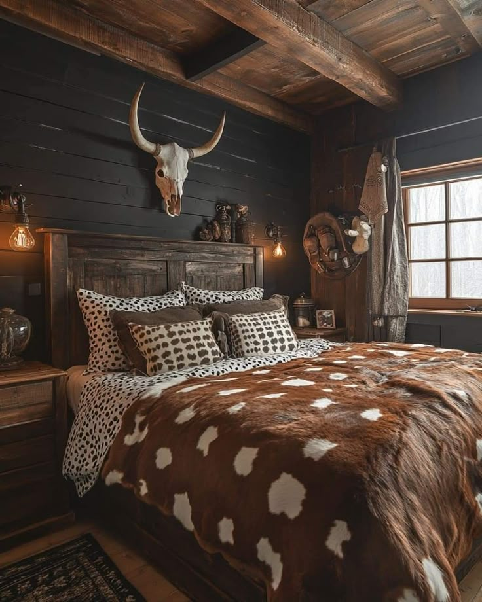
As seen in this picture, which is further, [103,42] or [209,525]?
[103,42]

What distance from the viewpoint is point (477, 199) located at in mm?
3354

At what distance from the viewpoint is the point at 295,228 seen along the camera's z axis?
4133 mm

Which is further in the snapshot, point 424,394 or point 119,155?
point 119,155

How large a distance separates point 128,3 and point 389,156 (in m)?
2.19

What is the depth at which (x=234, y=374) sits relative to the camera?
214 cm

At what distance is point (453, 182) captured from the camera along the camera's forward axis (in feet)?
11.3

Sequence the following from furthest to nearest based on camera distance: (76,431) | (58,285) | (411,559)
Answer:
(58,285)
(76,431)
(411,559)

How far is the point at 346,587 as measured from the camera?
99 cm

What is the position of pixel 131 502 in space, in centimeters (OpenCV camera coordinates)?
(-44, 81, 178)

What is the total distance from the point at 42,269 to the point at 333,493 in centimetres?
206

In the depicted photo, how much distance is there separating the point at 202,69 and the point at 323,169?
158 cm

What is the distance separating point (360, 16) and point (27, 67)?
1922 millimetres

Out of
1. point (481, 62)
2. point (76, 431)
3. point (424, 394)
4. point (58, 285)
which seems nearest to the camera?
point (424, 394)

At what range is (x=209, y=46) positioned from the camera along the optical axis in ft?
9.51

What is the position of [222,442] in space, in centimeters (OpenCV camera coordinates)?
(-6, 44, 140)

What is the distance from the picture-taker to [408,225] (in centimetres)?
371

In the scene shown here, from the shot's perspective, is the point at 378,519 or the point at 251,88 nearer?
the point at 378,519

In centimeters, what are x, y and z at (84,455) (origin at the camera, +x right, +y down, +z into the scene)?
(-70, 68, 198)

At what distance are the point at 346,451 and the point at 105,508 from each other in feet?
4.59

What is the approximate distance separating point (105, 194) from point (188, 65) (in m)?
1.09

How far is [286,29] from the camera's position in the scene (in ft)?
7.86

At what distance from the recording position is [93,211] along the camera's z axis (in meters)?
2.75
